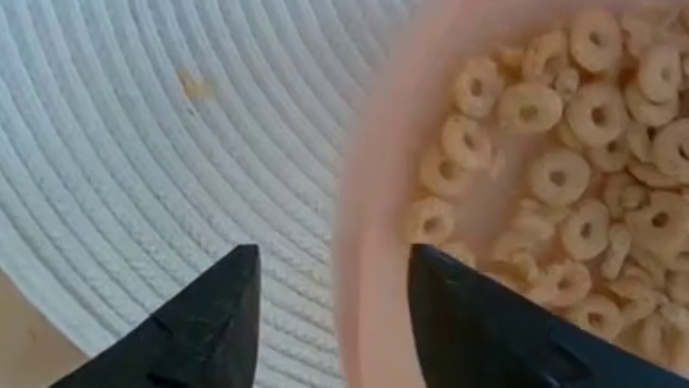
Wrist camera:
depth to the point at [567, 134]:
16.1 centimeters.
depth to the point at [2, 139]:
14.1 centimeters.
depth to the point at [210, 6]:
14.9 centimeters.
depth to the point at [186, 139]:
15.3 centimeters.
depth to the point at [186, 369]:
6.1 centimeters.
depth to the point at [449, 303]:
8.8 centimeters.
